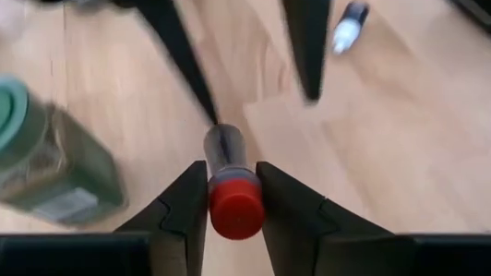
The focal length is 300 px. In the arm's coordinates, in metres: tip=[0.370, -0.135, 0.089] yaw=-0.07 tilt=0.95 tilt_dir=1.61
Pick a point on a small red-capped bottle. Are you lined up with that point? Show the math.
Small red-capped bottle: pixel (236, 207)
Where the gripper would land if lowered vertically: (233, 177)
Offset right in the picture ≈ 0.002 m
Offset up in the picture ≈ -0.018 m
Picture right, in the arm's axes = (cos(yaw), sin(yaw)) = (cos(-0.07), sin(-0.07)) = (0.998, -0.070)
Picture up, in the arm's axes = (-sin(yaw), cos(yaw)) = (0.070, 0.998)
Move = offset right × picture right + offset up × picture up = 0.002 × (0.998, -0.070) + (-0.018) × (0.070, 0.998) = (0.001, -0.018) m
New position = tip + move = (0.370, -0.135) + (0.001, -0.018) = (0.371, -0.153) m
Distance to move = √(0.001² + (-0.018)²) = 0.018 m
Lined up (within 0.02 m)? 0.018 < 0.02, so yes
